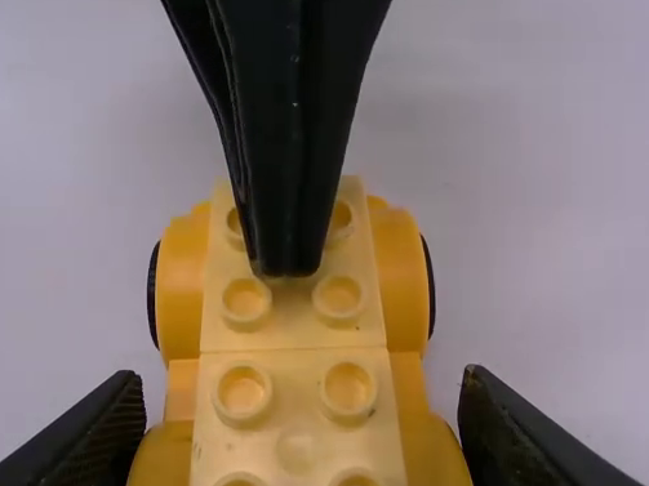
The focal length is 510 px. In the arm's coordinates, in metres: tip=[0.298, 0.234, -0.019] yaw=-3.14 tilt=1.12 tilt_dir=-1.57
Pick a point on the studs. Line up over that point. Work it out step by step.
Studs: pixel (244, 301)
Going straight down, the gripper lands at: (299, 397)
Offset right in the picture ≈ -0.009 m
Offset up in the picture ≈ 0.011 m
Picture right, in the arm's axes = (cos(yaw), sin(yaw)) = (cos(-3.14), sin(-3.14)) = (-1.000, -0.002)
Picture up, in the arm's axes = (-sin(yaw), cos(yaw)) = (0.002, -1.000)
Move = offset right × picture right + offset up × picture up = -0.009 × (-1.000, -0.002) + 0.011 × (0.002, -1.000) = (0.009, -0.011) m
New position = tip + move = (0.298, 0.234) + (0.009, -0.011) = (0.307, 0.223) m
Distance to move = √(0.009² + (-0.011)²) = 0.014 m
Lined up already (within 0.02 m)? 0.014 < 0.02, so yes
